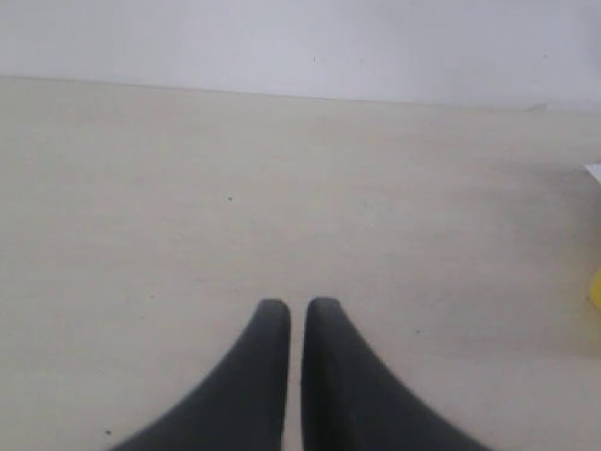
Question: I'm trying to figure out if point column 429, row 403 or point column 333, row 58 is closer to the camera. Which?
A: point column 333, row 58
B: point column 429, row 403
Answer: B

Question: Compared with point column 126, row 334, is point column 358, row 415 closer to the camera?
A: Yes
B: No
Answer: A

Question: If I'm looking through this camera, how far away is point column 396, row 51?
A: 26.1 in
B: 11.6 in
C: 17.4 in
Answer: A

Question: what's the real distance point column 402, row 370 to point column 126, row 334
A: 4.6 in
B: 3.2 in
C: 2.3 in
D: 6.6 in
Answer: D

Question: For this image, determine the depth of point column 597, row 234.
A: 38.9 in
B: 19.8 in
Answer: B

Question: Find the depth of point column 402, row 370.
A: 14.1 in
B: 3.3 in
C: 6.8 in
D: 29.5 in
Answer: A

